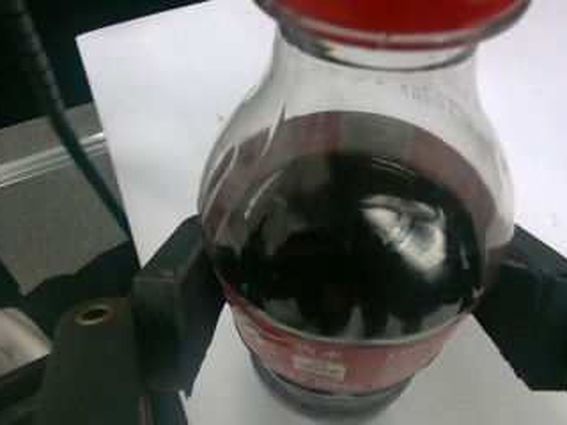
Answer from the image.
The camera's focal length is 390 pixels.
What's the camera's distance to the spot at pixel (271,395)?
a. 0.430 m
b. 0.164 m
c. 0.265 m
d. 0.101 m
b
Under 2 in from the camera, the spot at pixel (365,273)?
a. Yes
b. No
b
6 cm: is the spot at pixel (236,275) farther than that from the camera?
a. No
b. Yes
b
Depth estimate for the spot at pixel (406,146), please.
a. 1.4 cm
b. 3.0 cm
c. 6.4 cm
c
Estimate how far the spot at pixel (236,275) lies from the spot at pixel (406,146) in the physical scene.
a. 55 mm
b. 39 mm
b
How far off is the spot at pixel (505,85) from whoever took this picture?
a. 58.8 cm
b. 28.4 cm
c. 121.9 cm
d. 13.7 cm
b
